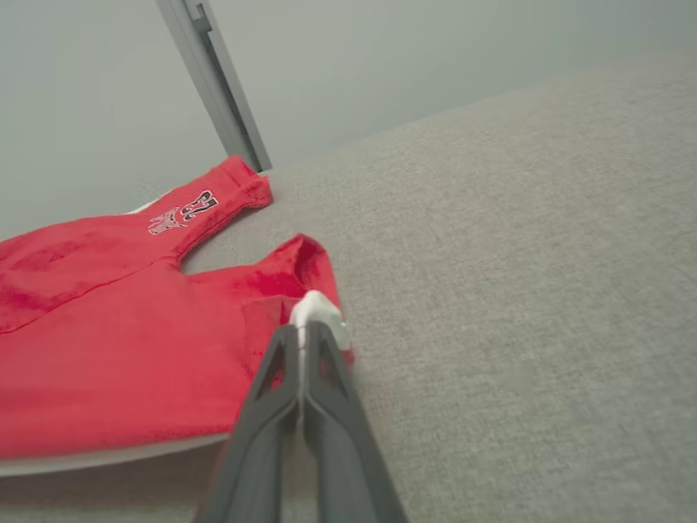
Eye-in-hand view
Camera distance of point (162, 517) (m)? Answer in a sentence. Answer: From where the picture was taken, point (162, 517) is about 0.128 m away.
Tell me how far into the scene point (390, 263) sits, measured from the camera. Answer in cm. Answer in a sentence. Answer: The range from the camera to point (390, 263) is 20.9 cm.
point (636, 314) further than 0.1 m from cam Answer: Yep
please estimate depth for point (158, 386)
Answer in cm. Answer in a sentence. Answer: Point (158, 386) is at a depth of 15.3 cm.
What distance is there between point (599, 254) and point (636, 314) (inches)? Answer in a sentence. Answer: The segment joining point (599, 254) and point (636, 314) has a length of 1.4 in.
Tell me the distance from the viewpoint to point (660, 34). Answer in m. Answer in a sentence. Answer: Along the camera's viewing axis, point (660, 34) is 0.681 m out.
